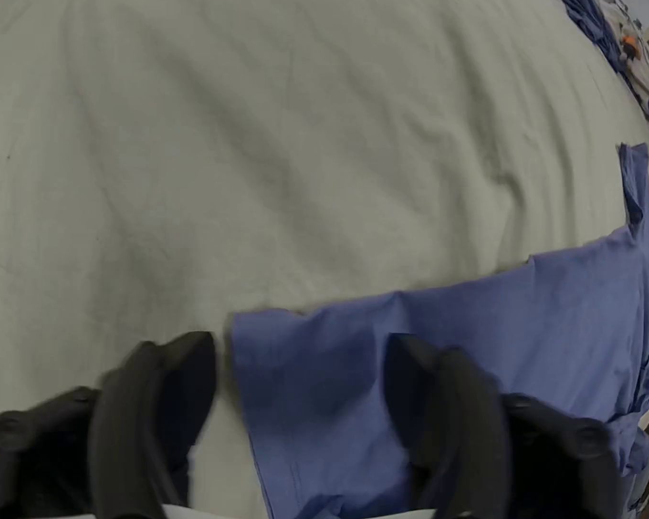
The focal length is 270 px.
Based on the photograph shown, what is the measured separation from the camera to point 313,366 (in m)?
0.123

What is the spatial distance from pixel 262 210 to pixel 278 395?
3.54 inches

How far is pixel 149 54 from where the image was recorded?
113 mm

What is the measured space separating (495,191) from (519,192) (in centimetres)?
2.6

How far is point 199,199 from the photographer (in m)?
0.116

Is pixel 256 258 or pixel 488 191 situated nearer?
pixel 256 258

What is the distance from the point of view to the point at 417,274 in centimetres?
13.2

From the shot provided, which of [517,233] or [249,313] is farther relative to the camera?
[517,233]

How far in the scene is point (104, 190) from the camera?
0.107 metres

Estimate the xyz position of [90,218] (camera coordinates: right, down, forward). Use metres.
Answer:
(-0.122, -0.017, 0.105)

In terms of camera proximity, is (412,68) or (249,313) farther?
(412,68)

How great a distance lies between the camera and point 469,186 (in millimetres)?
141

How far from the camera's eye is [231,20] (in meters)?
0.124

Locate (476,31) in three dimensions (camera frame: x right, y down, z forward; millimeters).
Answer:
(148, -201, 163)

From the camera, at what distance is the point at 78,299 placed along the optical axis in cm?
10.2

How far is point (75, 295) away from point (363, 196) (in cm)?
16.1

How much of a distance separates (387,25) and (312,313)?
20.0cm

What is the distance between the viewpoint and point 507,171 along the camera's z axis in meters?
0.149

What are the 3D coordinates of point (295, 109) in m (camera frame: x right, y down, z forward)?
(-0.015, -0.079, 0.127)

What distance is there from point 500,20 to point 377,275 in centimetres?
32.2

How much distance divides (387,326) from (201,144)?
0.419ft
